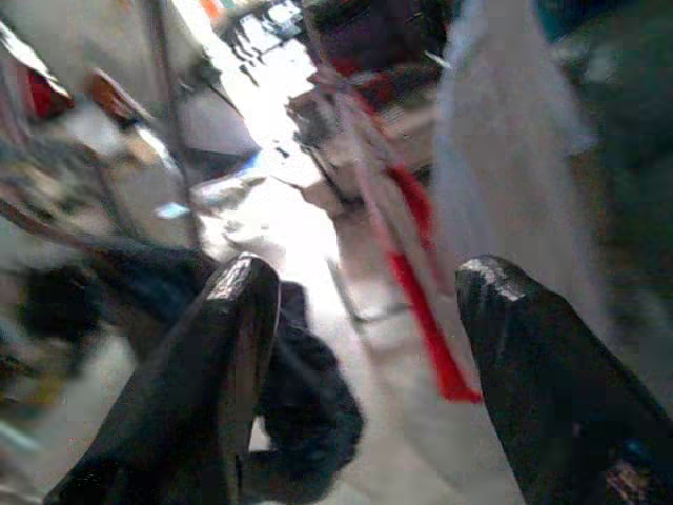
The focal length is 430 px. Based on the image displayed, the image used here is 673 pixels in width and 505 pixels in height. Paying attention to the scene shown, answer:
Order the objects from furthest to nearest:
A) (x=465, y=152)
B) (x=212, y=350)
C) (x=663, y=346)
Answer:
(x=663, y=346)
(x=465, y=152)
(x=212, y=350)

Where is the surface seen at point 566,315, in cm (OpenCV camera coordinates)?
(3.9, 1.2, 7.2)

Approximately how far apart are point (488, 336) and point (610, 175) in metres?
0.871

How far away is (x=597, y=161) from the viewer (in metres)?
0.828

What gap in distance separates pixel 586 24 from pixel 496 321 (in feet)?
3.407

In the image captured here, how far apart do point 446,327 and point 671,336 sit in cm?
53.8

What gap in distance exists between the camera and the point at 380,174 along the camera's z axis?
614mm

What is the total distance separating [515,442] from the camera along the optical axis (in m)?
0.073

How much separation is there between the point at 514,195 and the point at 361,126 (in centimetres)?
23.3

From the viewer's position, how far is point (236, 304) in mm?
75

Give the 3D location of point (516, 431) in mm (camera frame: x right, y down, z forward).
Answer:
(31, 32, 72)

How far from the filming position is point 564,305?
2.94 inches

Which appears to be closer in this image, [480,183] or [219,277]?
[219,277]

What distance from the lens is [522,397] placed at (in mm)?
70

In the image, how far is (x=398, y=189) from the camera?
630 mm

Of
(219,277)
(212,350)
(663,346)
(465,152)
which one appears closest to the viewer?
(212,350)

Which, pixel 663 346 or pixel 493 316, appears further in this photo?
pixel 663 346

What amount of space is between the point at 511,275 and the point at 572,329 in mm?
20

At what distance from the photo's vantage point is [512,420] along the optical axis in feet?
0.241

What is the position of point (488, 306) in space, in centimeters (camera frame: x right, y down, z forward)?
(3.0, 1.2, 8.4)

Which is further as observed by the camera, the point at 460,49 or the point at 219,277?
the point at 460,49

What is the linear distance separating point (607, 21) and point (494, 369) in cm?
101.0

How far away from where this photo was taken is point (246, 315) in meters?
0.077
